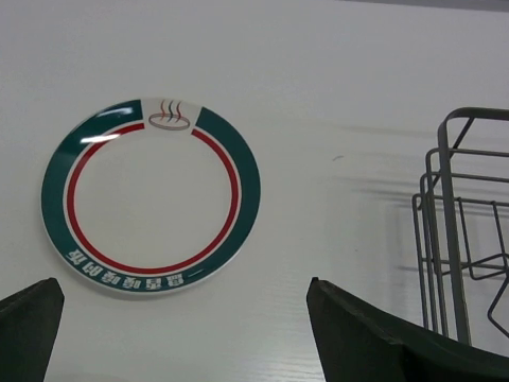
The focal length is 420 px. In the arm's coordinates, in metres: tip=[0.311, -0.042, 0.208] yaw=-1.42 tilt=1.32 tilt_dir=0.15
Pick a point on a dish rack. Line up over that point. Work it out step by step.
Dish rack: at (434, 244)
Spot straight below the gripper: (188, 370)
Offset right in the image ~ 0.213 m
Offset up in the image ~ 0.100 m
Image right, in the arm's axes = (cos(yaw), sin(yaw)) = (cos(-1.42), sin(-1.42)) = (0.150, -0.989)
Image up, in the arm's axes = (-sin(yaw), cos(yaw)) = (0.989, 0.150)
Move = offset right * image right + offset up * image up = 0.213 * (0.150, -0.989) + 0.100 * (0.989, 0.150) = (0.131, -0.196) m
Goal = tip + move = (0.311, -0.042) + (0.131, -0.196) = (0.442, -0.238) m
Distance to move = sqrt(0.131**2 + (-0.196)**2) = 0.236 m
Already lined up (within 0.02 m)? 0.236 >= 0.02, so no
